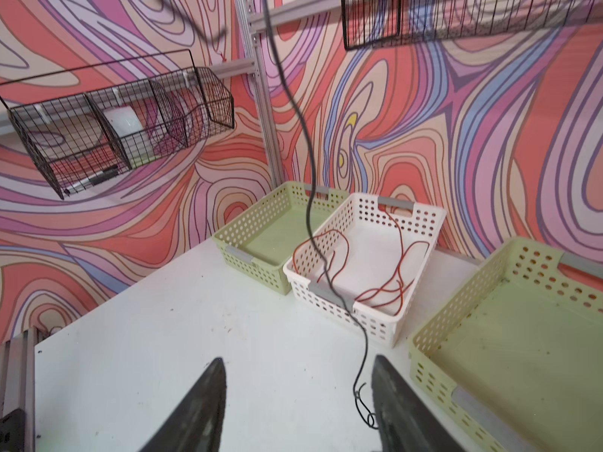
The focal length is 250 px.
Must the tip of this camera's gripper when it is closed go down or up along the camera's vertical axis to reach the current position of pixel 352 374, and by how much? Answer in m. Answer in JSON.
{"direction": "down", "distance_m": 0.156}

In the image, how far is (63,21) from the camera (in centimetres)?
45.3

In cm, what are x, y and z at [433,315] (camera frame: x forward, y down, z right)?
(34.1, 11.1, 17.5)

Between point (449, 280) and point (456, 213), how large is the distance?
0.137 meters

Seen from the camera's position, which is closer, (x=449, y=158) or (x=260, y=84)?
(x=449, y=158)

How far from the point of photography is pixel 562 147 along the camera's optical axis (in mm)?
386

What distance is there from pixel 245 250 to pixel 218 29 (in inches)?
21.11

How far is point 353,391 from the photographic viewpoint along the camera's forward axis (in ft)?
1.182

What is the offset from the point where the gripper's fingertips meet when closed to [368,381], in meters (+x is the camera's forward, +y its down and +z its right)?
(0.273, 0.160, 0.099)

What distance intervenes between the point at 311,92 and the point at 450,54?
33.3 cm

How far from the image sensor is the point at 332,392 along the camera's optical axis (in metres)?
0.362

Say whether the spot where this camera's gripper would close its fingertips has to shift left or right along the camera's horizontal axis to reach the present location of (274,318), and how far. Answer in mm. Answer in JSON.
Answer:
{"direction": "left", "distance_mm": 48}

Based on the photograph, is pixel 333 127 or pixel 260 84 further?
pixel 260 84

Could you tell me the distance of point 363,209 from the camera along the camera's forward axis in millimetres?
630

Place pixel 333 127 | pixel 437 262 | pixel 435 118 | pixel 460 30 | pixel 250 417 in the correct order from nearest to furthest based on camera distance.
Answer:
pixel 250 417 < pixel 460 30 < pixel 435 118 < pixel 437 262 < pixel 333 127

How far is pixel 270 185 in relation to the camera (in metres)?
0.909

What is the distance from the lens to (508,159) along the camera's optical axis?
43.8 cm

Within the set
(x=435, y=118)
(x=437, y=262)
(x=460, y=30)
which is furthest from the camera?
(x=437, y=262)

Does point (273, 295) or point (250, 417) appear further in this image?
point (273, 295)

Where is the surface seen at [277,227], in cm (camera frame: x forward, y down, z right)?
(70.7, 0.5, -6.9)

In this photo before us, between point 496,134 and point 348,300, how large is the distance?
36.2cm

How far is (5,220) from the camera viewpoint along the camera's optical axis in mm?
476

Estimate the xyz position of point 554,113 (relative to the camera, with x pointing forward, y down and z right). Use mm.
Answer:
(377, -153, 366)

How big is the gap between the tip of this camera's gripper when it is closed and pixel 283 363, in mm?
349

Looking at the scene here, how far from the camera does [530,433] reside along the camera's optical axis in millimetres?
298

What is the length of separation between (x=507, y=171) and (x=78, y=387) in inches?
31.99

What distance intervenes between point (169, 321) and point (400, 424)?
541 millimetres
